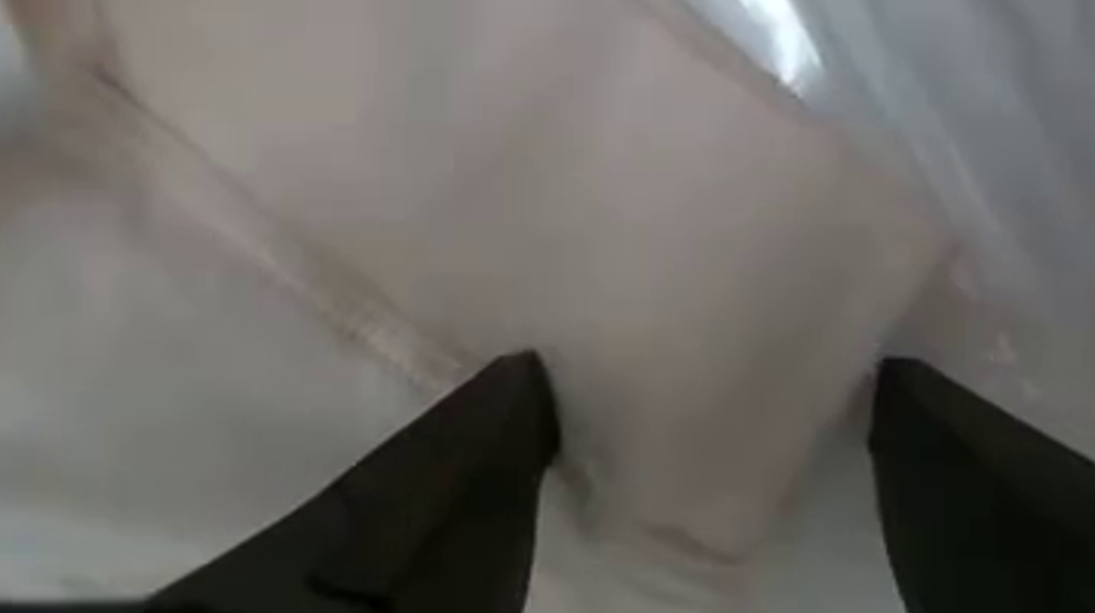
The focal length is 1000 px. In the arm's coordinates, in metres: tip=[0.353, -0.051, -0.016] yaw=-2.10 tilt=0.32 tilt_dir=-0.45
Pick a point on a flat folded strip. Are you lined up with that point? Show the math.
Flat folded strip: at (679, 372)
Going straight down, the gripper lands at: (702, 406)
Gap right in the image: about -0.003 m
Gap up in the image: about 0.004 m
Image right, in the arm's axes = (cos(yaw), sin(yaw)) = (cos(-2.10), sin(-2.10)) = (-0.505, -0.863)
Image up, in the arm's axes = (-sin(yaw), cos(yaw)) = (0.863, -0.505)
Move = gap right * image right + gap up * image up = -0.003 * (-0.505, -0.863) + 0.004 * (0.863, -0.505) = (0.005, 0.001) m
Goal = tip + move = (0.353, -0.051) + (0.005, 0.001) = (0.358, -0.050) m
Length of the move = sqrt(0.005^2 + 0.001^2) = 0.005 m
Lined up (within 0.02 m)? 0.005 < 0.02, so yes
